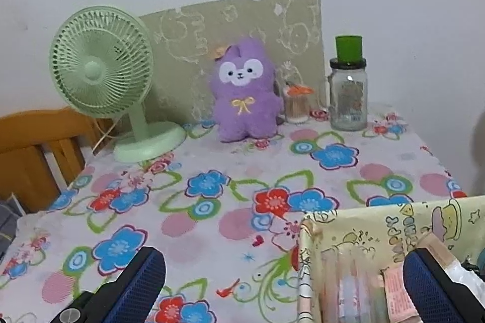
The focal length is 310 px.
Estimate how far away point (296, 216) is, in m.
0.41
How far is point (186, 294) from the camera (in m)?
0.30
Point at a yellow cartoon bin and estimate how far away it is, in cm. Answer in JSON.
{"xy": [482, 232], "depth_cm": 25.7}
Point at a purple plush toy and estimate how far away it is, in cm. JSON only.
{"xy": [248, 107], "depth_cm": 59.7}
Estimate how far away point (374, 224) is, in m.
0.25
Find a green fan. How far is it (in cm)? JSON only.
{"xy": [102, 64], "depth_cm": 44.6}
